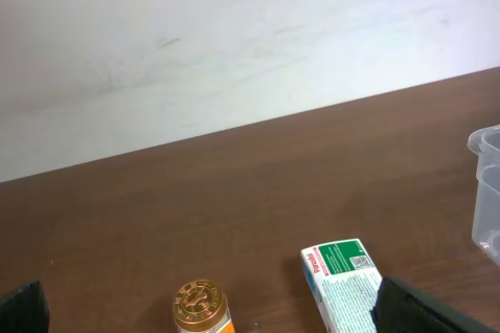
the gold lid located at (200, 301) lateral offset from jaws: Left 0.010 meters.
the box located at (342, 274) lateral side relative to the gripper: Right.
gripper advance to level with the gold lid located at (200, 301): 0.107 meters.
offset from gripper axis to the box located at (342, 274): Right 0.100 meters / down 0.112 meters.
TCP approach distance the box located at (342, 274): 0.132 meters.
